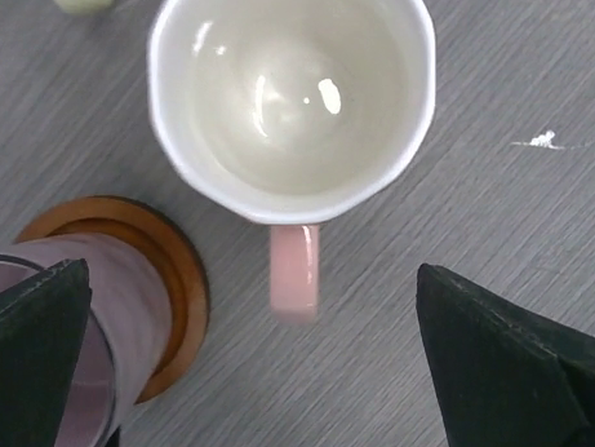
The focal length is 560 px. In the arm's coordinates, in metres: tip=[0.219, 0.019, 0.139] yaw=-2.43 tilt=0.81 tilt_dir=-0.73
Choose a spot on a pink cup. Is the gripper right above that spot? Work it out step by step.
Pink cup: pixel (129, 323)
Spot straight below the gripper: (262, 260)
Offset right in the picture ~ -0.056 m
Offset up in the picture ~ -0.032 m
Picture right, in the arm's axes = (cos(yaw), sin(yaw)) = (cos(-2.43), sin(-2.43)) = (-0.757, -0.653)
Picture up, in the arm's axes = (-sin(yaw), cos(yaw)) = (0.653, -0.757)
Move = offset right * picture right + offset up * picture up = -0.056 * (-0.757, -0.653) + (-0.032) * (0.653, -0.757) = (0.021, 0.061) m
New position = tip + move = (0.219, 0.019) + (0.021, 0.061) = (0.240, 0.080) m
Length of the move = sqrt(0.021**2 + 0.061**2) = 0.065 m
Lined up (within 0.02 m)? 0.065 >= 0.02, so no
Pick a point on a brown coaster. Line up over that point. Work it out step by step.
Brown coaster: pixel (110, 216)
Spot straight below the gripper: (262, 260)
Offset right in the picture ~ -0.090 m
Offset up in the picture ~ 0.005 m
Picture right, in the arm's axes = (cos(yaw), sin(yaw)) = (cos(-2.43), sin(-2.43)) = (-0.757, -0.653)
Picture up, in the arm's axes = (-sin(yaw), cos(yaw)) = (0.653, -0.757)
Move = offset right * picture right + offset up * picture up = -0.090 * (-0.757, -0.653) + 0.005 * (0.653, -0.757) = (0.071, 0.055) m
New position = tip + move = (0.219, 0.019) + (0.071, 0.055) = (0.290, 0.074) m
Length of the move = sqrt(0.071**2 + 0.055**2) = 0.090 m
Lined up to begin with (within 0.02 m)? 0.090 >= 0.02, so no
